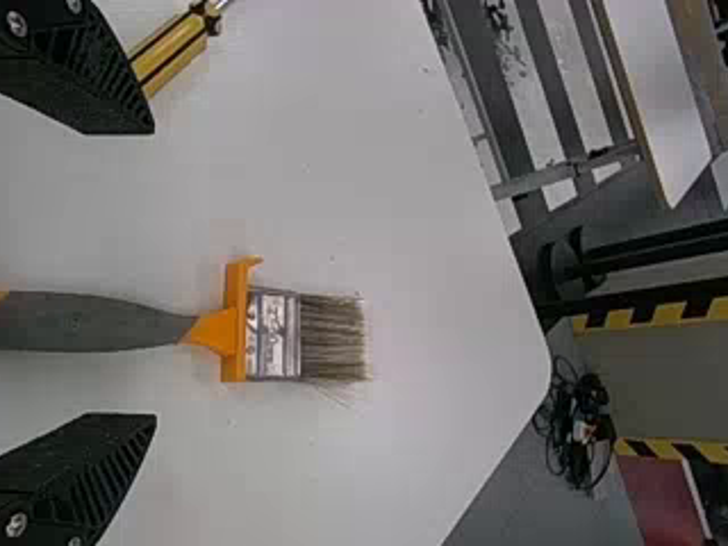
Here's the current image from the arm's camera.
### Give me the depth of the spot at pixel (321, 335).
0.289 meters

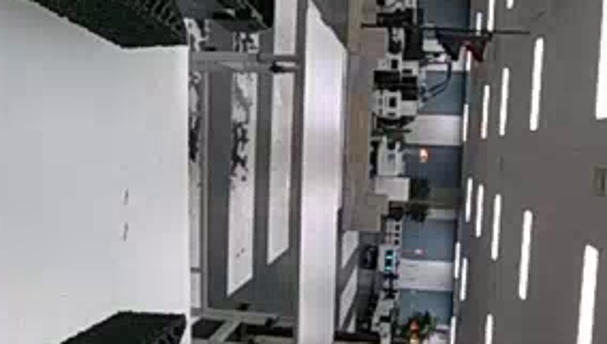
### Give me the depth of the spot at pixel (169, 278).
0.612 meters

